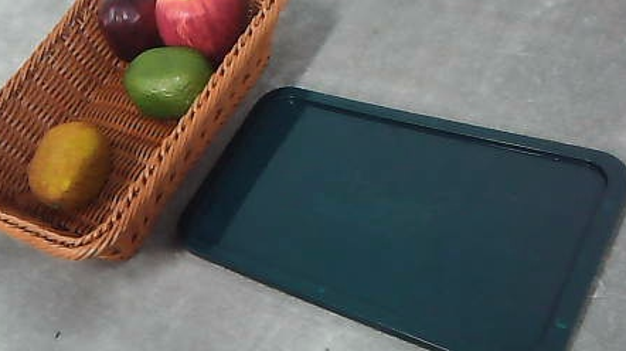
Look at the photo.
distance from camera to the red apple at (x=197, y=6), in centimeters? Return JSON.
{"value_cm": 48.9}
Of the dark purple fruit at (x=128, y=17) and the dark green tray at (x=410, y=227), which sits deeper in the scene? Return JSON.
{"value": "dark purple fruit"}
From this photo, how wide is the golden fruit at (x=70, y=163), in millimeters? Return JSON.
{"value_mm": 57}
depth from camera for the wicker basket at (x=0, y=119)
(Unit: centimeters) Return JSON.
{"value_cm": 52.9}
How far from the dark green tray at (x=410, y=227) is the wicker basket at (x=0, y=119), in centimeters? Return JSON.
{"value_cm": 33.9}
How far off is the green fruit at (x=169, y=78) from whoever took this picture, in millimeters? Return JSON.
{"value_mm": 484}
